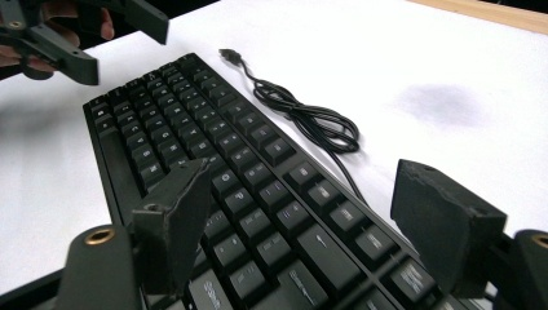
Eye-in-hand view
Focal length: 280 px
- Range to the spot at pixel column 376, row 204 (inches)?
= 6.8
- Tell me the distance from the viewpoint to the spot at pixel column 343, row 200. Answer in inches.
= 6.2
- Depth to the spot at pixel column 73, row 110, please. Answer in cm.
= 30.8
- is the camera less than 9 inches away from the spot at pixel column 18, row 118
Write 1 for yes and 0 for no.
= 0
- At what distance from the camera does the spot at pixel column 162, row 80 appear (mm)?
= 281
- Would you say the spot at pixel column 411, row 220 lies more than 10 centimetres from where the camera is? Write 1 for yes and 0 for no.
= 0
